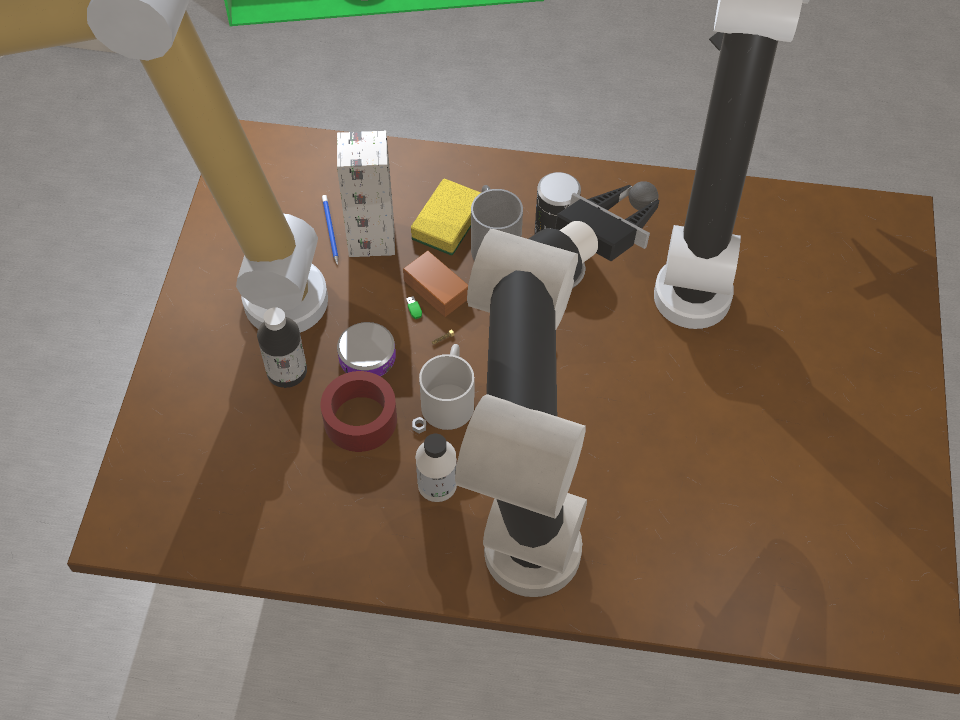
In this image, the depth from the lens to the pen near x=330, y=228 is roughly 202 centimeters.
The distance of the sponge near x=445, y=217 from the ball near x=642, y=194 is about 41 centimeters.
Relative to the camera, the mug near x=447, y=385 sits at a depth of 187 centimeters.
